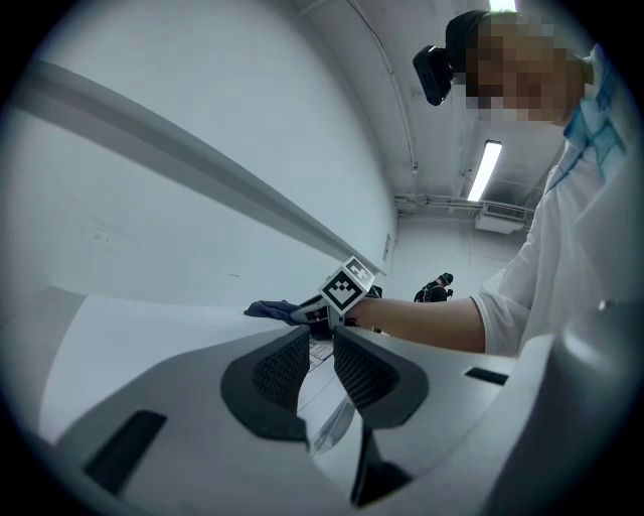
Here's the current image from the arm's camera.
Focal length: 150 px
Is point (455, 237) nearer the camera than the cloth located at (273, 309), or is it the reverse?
It's the cloth located at (273, 309).
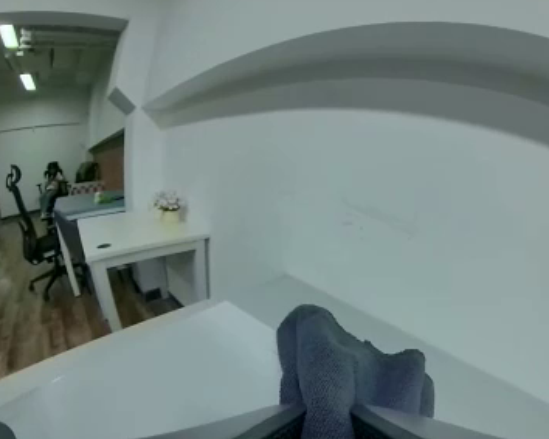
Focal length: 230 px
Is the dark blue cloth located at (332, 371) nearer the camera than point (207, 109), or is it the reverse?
It's the dark blue cloth located at (332, 371).
